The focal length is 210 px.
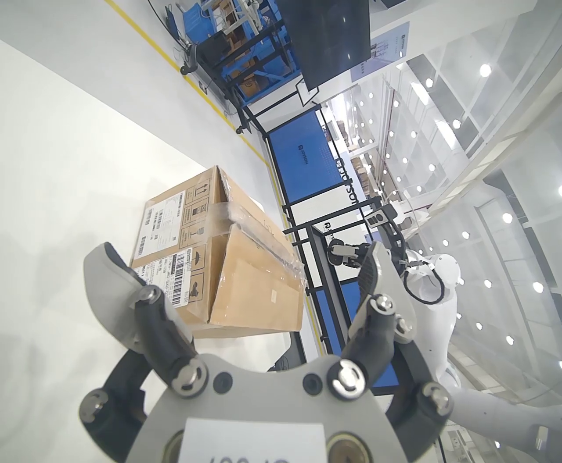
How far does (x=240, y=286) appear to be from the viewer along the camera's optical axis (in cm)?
28.1

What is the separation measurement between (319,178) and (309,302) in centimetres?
198.0

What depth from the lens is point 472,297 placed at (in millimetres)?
4677

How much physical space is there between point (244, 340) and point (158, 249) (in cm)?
36.5

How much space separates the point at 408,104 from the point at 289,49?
149.99 inches

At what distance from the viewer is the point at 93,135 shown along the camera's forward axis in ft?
1.079

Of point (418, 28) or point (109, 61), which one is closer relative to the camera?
point (109, 61)

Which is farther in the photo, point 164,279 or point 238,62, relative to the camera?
point 238,62

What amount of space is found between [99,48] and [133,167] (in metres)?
1.458

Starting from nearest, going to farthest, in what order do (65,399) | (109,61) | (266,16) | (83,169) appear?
(65,399) < (83,169) < (109,61) < (266,16)

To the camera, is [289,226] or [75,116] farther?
[289,226]

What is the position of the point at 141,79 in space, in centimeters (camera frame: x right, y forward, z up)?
(-89.2, 140.0, 109.6)

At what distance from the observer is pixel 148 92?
1.432m

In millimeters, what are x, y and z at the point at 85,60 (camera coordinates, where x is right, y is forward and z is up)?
(-997, 1032, 957)

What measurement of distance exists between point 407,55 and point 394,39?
0.435 meters

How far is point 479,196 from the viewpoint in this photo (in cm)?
407.6

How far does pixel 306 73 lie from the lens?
248.6 centimetres

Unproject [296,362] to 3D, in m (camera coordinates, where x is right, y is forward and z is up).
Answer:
(0.168, 1.241, -0.761)

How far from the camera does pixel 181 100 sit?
5.857 feet

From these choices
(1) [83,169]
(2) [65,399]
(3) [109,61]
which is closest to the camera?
(2) [65,399]

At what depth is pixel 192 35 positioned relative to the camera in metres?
2.319

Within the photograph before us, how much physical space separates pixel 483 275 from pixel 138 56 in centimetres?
661.4

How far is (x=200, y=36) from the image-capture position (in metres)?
2.338
